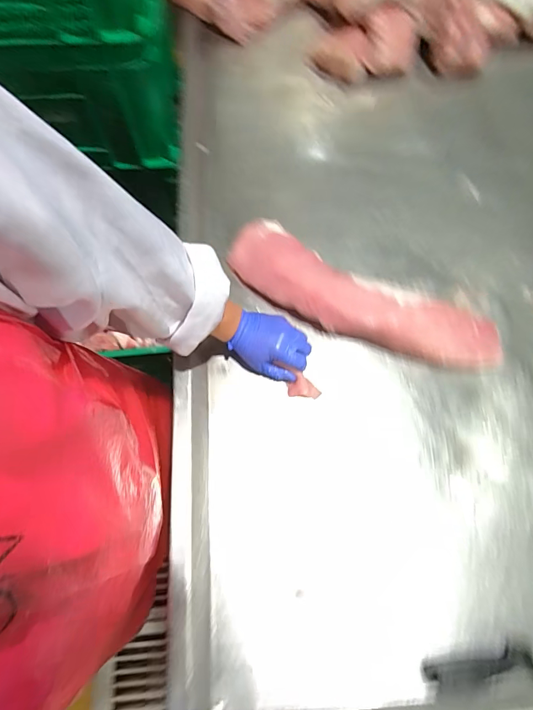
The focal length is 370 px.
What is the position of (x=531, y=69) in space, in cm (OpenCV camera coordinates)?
(67.8, -73.2, 94.5)

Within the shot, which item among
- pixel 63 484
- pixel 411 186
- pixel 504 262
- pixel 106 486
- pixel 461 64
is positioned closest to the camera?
pixel 63 484

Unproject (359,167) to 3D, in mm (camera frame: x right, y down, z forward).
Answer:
(198, -398, 785)

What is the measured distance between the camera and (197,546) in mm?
494

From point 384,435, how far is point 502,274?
384mm

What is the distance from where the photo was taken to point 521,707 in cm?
41.2

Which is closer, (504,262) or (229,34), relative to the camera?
(504,262)

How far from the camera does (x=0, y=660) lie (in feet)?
0.68

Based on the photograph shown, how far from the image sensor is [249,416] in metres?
0.59

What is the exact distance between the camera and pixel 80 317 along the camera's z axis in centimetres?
30.6

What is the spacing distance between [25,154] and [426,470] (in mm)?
576

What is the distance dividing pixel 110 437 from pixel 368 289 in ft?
1.48

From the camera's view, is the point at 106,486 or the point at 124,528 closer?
the point at 106,486

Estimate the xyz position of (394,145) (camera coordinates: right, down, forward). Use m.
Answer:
(0.282, -0.462, 0.814)

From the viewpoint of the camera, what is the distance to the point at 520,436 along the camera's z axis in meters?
0.56

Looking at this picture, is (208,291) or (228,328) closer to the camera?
(208,291)

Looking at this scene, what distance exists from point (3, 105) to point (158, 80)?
0.61 meters

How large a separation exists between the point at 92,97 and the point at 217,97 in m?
0.29

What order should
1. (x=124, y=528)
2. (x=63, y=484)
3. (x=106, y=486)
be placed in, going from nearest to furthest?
(x=63, y=484) → (x=106, y=486) → (x=124, y=528)

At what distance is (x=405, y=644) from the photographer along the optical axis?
451 millimetres

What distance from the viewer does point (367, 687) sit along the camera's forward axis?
43.1 centimetres

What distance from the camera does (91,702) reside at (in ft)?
3.35

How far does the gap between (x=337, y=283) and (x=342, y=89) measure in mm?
599
